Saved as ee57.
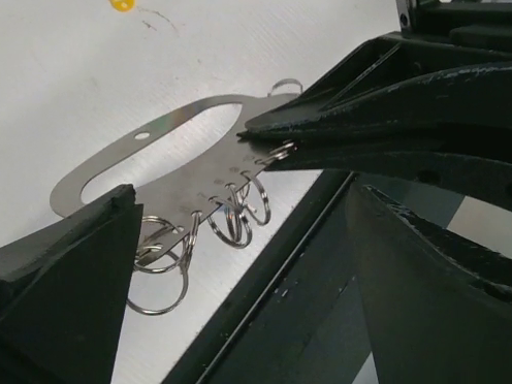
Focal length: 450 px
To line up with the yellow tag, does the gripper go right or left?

Left.

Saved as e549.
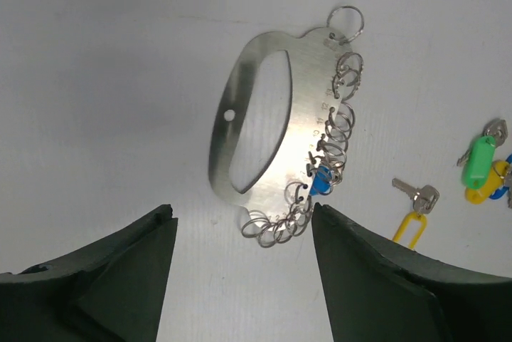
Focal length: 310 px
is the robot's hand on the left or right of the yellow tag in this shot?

Left.

